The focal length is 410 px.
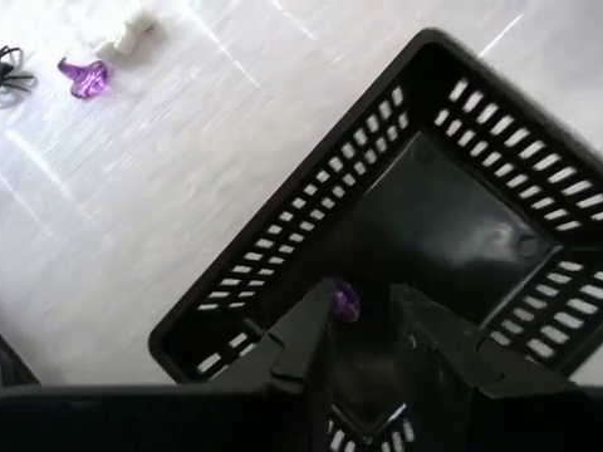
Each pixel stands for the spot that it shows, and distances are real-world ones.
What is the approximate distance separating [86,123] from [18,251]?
0.262 feet

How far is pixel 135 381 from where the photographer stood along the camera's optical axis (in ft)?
0.702

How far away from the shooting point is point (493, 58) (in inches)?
7.18

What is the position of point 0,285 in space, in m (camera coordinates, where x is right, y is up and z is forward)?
(-0.166, -0.033, 0.233)

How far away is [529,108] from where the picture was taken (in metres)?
0.129

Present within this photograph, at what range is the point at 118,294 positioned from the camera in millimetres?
218

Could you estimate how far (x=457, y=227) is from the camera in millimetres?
180

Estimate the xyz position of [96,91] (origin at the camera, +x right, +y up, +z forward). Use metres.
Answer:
(-0.109, 0.072, 0.224)

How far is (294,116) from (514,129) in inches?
3.99

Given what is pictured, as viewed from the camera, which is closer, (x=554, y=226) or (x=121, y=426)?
(x=121, y=426)

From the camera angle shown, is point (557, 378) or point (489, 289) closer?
point (557, 378)

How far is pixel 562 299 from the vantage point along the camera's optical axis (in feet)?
0.484

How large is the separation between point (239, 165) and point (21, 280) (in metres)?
0.138

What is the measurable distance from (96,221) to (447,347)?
0.668 feet

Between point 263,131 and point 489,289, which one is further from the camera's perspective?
point 263,131

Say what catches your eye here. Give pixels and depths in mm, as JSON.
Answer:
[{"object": "black tray", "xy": [449, 226], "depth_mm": 181}, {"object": "purple trinket", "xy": [347, 301], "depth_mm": 185}]

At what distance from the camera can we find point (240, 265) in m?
0.157

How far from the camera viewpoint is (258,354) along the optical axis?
0.221 ft
